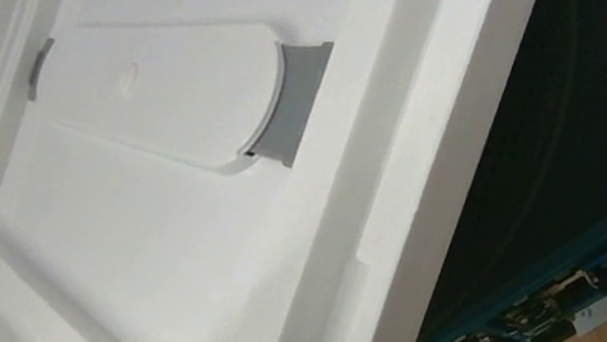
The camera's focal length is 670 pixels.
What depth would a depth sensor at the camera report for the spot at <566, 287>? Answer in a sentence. I'd say 18.4 cm.
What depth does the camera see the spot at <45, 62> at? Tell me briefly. 28.9 cm or so.
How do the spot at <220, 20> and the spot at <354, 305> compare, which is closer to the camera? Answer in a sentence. The spot at <354, 305> is the nearer one.
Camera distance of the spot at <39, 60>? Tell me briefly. Roughly 29.8 cm from the viewpoint.
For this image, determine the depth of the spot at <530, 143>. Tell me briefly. Close to 18.4 cm.
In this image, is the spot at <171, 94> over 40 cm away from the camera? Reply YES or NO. NO
